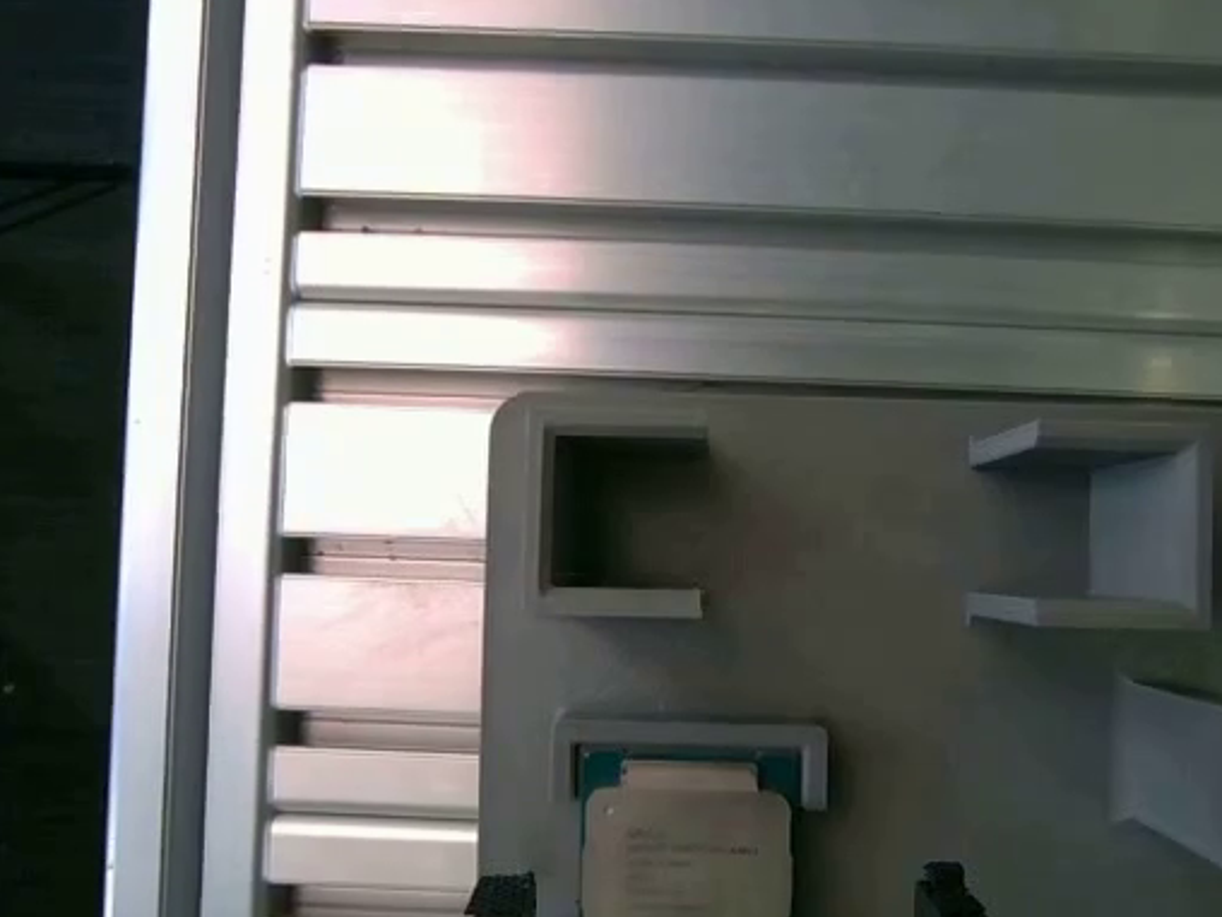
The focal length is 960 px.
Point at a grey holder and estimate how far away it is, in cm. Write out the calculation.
Location: (1143, 475)
Edges: (1088, 627), (1092, 423)
Apparent size = sqrt((1092 - 1088)^2 + (627 - 423)^2) = 204 px
Real size: about 3.8 cm
Distance from the camera = focal length * real size / apparent size = 960 * 3.8 / 204 = 17.9 cm
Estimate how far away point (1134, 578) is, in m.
0.194
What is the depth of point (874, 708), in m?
0.213
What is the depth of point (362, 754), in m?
0.220
